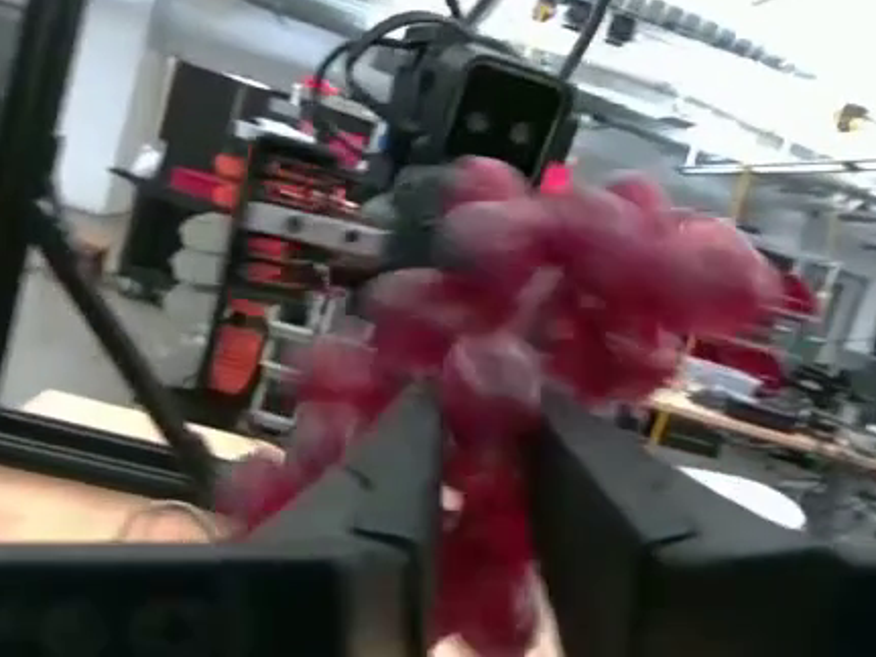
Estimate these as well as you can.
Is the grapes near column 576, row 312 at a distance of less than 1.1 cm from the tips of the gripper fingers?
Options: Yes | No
No
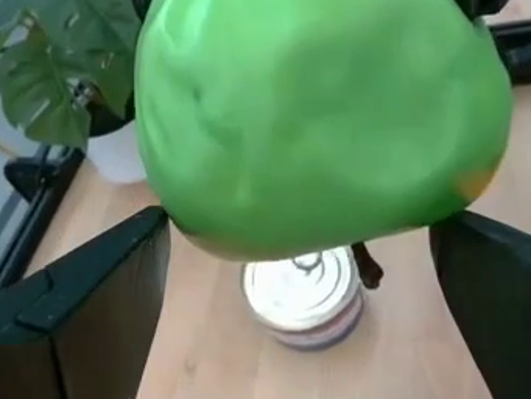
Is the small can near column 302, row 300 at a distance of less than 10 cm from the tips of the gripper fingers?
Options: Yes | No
No
